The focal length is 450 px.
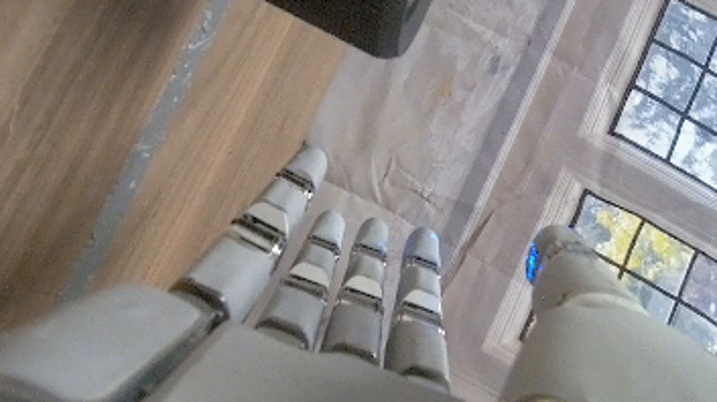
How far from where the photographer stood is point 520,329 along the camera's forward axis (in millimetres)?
443

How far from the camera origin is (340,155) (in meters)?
0.486

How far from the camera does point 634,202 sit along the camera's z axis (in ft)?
1.526

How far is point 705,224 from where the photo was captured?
1.522 feet

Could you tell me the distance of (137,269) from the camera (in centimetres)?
25.5

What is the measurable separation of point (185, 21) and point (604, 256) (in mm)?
429

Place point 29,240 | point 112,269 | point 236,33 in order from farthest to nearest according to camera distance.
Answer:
point 236,33, point 112,269, point 29,240

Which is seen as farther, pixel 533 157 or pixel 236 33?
pixel 533 157

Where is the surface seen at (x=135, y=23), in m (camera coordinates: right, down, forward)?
(-0.084, -0.061, 0.182)

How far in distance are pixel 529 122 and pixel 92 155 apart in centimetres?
41.7

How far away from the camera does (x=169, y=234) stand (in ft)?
0.903

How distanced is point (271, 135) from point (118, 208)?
179mm

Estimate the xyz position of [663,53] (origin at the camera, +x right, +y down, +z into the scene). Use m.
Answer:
(0.333, -0.146, 0.495)

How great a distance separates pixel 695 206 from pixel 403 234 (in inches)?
12.38

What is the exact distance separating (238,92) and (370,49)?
6.70 inches

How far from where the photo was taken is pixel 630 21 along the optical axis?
50.2cm

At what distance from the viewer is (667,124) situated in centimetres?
48.0

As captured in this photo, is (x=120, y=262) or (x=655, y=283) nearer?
(x=120, y=262)

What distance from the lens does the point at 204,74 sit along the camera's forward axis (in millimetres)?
244

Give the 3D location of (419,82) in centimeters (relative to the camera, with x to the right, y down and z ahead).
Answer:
(6.7, -11.6, 49.9)

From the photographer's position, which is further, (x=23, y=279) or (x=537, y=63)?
(x=537, y=63)

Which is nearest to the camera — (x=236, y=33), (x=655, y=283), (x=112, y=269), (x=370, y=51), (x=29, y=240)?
(x=370, y=51)

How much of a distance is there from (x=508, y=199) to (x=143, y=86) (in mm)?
366
